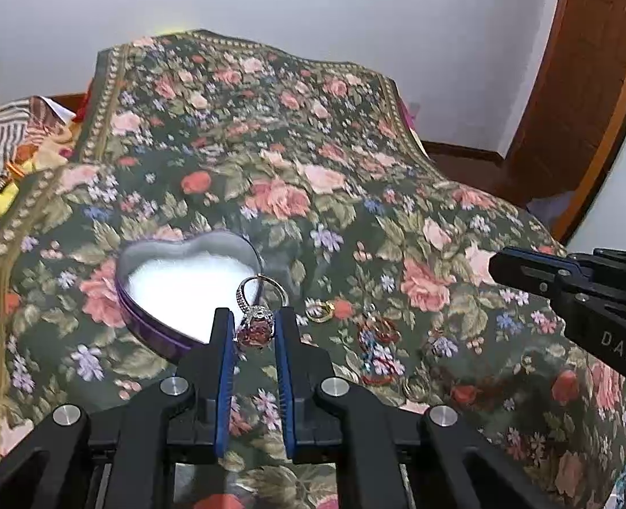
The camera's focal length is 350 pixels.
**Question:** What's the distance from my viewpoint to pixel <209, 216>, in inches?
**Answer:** 11.6 in

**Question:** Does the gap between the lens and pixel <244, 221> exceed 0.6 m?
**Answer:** no

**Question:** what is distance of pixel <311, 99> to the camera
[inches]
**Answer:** 28.1 in

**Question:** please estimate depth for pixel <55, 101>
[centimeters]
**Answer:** 72.7 cm

